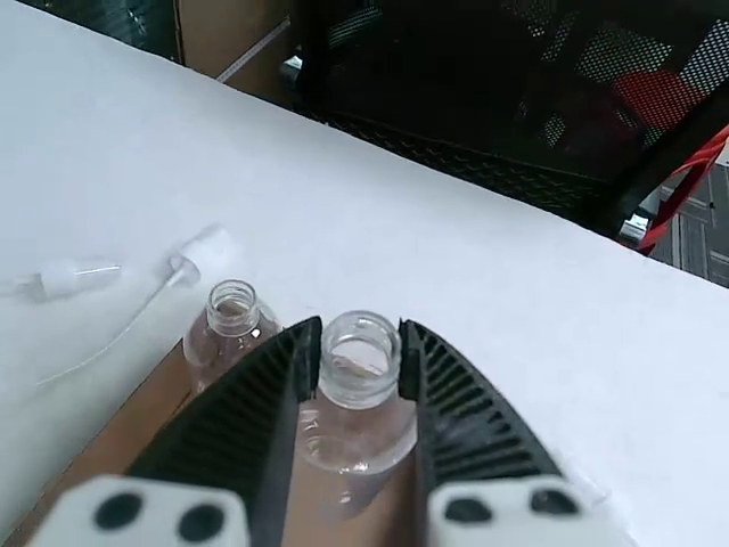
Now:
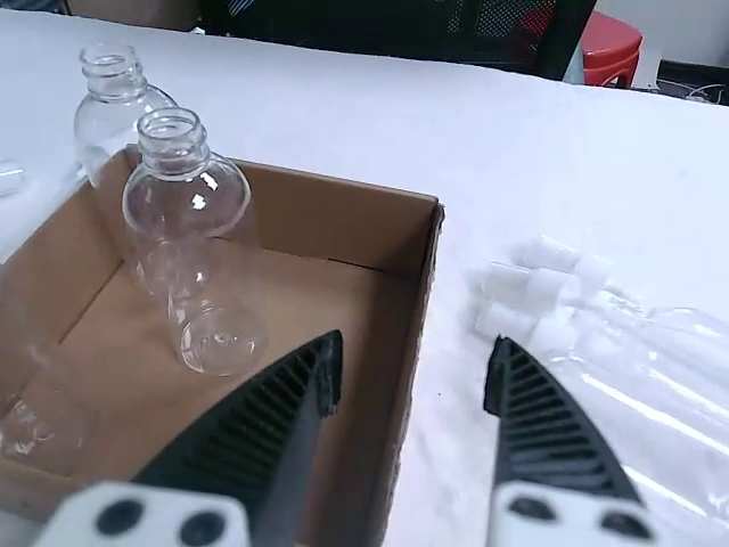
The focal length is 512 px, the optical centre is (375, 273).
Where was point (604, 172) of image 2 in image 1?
[656, 393]
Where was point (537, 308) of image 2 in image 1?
out of view
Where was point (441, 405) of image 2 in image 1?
out of view
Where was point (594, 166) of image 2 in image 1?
[648, 383]
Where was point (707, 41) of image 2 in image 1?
out of view
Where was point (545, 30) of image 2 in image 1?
[635, 181]
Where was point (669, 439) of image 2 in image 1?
out of view
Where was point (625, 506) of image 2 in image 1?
on the gripper
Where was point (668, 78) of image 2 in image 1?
out of view
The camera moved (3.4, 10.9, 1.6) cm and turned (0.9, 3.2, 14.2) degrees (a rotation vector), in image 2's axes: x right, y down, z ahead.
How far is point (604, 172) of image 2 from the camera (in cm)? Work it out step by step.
Match in image 1: (656, 393)
Lens distortion: small
Corrected for the turn = (656, 393) rotated by (-0.9, -3.2, -14.2) degrees = (642, 330)
Shift in y = 330 − 172 = 158 px
Pixels from centre = 330 − 273 = 57 px
Depth = (focal length × move down − pixels from centre × move ahead) ÷ shift = (512 × 10.9 − 57 × 1.6) ÷ 158 = (5580.8 − 91.2) ÷ 158 = 5489.6 ÷ 158 = 34.7 cm
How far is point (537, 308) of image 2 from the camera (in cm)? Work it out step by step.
Match in image 1: out of view, so can't triangulate
Depth ≈ 23.6 cm
